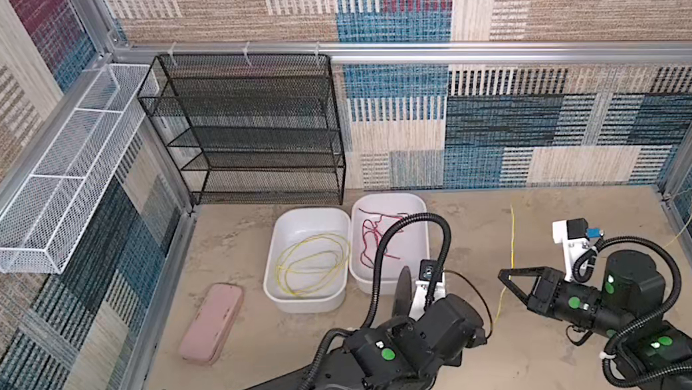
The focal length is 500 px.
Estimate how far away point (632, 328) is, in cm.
59.9
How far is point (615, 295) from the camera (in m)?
0.622
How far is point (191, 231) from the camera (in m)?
1.175
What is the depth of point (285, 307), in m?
1.015
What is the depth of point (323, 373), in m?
0.514
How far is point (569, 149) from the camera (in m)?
1.208
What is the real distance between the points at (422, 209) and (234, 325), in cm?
45.8
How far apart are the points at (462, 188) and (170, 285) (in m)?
0.719
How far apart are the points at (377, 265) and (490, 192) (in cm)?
71.2
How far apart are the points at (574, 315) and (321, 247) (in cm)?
58.2
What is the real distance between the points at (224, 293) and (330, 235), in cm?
24.5
